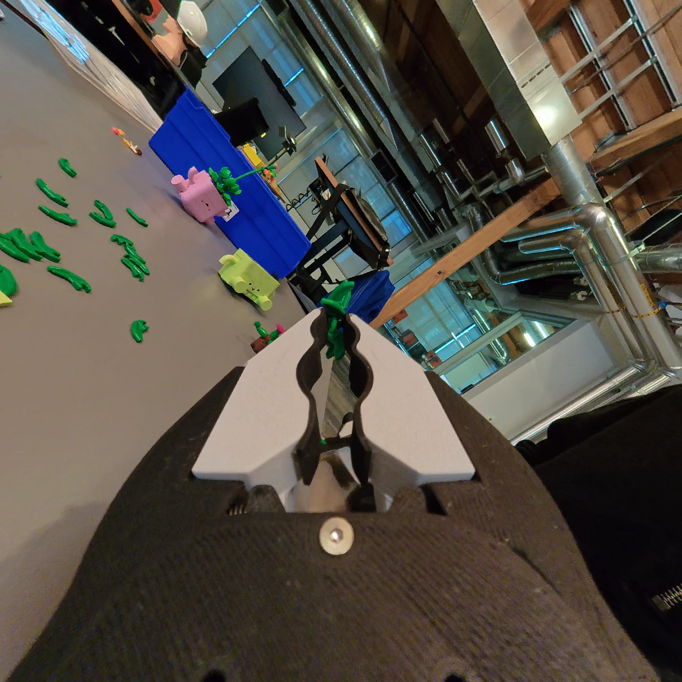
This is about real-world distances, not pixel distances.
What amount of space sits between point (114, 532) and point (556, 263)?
399.1 cm

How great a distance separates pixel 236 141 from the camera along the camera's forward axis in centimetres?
216.6

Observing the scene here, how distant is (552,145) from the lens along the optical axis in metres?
2.18

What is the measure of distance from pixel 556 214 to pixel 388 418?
317.6cm

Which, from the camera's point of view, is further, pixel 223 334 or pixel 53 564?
pixel 223 334

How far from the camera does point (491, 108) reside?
319.4 cm

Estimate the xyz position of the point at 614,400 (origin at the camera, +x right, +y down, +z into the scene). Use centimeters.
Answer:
(246.8, 53.7, 258.1)

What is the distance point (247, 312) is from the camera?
0.35m

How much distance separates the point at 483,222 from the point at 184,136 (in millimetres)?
4234

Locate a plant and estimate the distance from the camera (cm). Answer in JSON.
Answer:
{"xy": [205, 193], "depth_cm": 38.2}

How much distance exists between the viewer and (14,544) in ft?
0.27

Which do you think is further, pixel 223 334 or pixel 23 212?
pixel 223 334

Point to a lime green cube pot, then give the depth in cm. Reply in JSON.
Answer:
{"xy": [251, 284], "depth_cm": 35.7}

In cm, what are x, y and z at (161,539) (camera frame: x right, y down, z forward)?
(-3.3, 3.7, 5.3)

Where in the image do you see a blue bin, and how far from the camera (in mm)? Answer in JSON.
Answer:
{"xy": [254, 225], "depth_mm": 484}

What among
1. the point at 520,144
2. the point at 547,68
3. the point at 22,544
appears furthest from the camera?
the point at 520,144

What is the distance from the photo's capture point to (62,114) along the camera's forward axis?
0.27 meters

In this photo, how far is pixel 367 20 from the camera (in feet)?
12.57

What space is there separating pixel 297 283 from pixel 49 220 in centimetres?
255.0

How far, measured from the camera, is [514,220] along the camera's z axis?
2.80 m

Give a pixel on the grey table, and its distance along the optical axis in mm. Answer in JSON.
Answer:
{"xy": [74, 387], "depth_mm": 125}
